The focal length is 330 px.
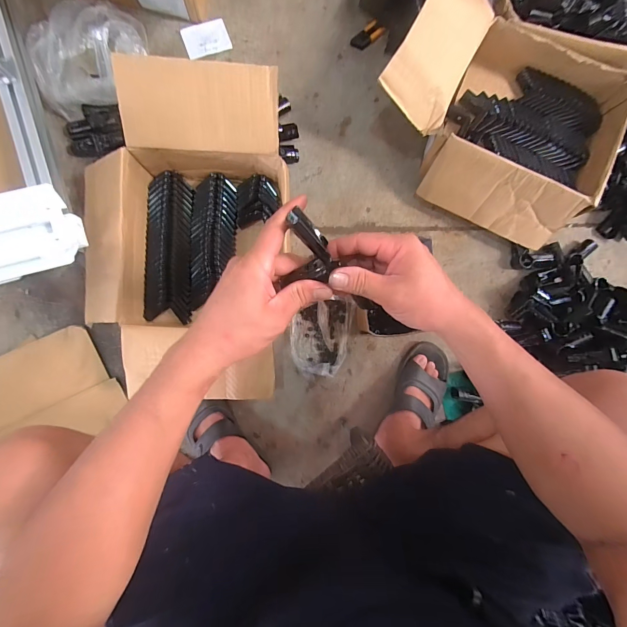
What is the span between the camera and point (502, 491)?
0.380 m

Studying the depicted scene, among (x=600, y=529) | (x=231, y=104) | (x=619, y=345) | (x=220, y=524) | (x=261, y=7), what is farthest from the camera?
(x=261, y=7)

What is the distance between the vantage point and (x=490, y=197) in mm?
685

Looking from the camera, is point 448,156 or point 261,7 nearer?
point 448,156

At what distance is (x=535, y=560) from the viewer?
0.356 m

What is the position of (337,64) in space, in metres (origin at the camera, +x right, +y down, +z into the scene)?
(0.056, -0.579, 0.775)

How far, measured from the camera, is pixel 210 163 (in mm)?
670

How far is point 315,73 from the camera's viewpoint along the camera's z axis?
769mm

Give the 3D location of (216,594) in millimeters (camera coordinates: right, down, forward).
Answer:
(-105, 305, 361)

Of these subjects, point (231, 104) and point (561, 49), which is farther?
point (561, 49)

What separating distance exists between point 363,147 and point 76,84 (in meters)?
0.593

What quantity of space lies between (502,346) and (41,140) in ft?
2.526

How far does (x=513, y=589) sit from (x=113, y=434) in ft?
1.437

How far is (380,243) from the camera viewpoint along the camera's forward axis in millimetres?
316

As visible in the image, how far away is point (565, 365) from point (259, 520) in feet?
2.113

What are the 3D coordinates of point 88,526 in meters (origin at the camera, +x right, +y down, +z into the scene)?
(-0.167, 0.158, 0.247)

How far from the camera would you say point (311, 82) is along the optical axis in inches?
30.23

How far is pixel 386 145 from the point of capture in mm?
766

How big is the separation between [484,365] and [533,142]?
0.662 meters

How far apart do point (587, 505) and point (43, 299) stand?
0.911 meters

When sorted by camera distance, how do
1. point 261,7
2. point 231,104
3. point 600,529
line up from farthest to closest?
point 261,7
point 231,104
point 600,529

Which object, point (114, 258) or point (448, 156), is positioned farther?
point (448, 156)

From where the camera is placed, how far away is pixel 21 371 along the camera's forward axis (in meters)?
0.670
